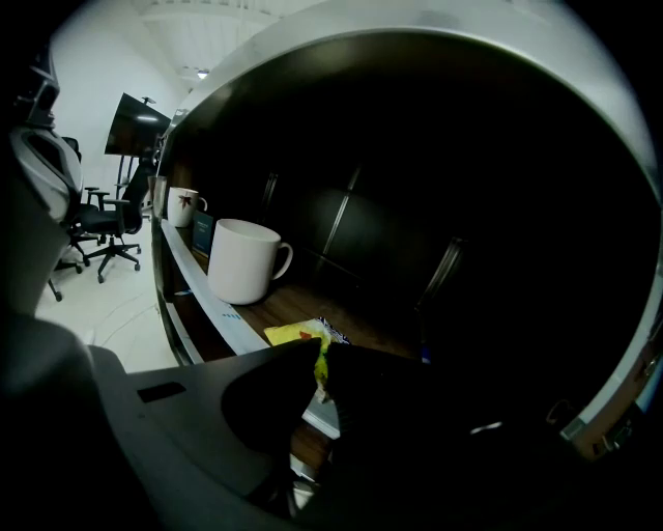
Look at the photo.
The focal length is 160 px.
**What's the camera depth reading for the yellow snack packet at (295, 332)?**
0.118 metres

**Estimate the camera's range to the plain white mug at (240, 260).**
0.161 metres

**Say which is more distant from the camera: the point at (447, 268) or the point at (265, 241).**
the point at (447, 268)

